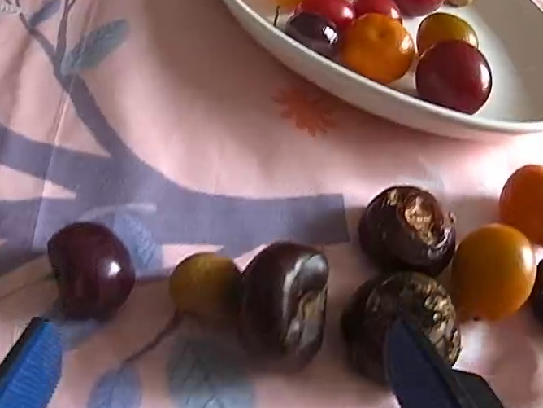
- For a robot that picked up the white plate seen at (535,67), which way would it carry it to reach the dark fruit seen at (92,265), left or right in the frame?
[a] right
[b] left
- b
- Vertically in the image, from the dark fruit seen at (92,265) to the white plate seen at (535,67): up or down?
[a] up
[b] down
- a
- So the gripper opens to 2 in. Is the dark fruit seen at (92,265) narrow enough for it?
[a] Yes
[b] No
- a
